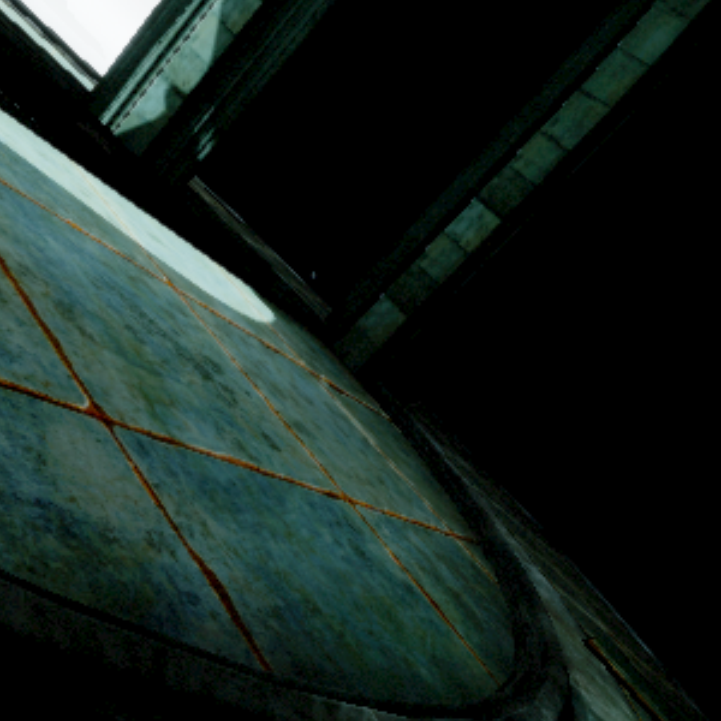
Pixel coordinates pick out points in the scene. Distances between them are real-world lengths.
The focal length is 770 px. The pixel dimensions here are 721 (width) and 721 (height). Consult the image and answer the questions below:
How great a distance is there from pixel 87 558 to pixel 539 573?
5.16m

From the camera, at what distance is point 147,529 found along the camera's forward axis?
1721 mm

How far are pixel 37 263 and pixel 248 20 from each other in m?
6.11

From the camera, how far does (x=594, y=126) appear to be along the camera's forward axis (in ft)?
24.1

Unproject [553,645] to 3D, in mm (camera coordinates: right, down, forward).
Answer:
(929, 1406, 3699)

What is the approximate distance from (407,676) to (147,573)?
3.43ft

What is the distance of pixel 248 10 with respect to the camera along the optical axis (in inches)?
316

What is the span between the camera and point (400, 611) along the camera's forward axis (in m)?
2.71

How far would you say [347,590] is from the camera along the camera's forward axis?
96.8 inches

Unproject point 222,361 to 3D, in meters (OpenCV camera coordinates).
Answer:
(-0.68, 0.03, 3.70)

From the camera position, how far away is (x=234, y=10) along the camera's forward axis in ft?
26.3

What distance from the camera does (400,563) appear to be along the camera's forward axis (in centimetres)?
325

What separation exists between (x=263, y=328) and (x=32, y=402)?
12.4 feet

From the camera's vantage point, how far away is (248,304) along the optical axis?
594 cm

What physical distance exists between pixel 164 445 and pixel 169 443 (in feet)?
0.15

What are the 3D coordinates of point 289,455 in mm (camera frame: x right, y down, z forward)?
(-317, 426, 3272)

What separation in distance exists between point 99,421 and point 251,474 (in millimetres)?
755

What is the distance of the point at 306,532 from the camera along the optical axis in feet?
8.57
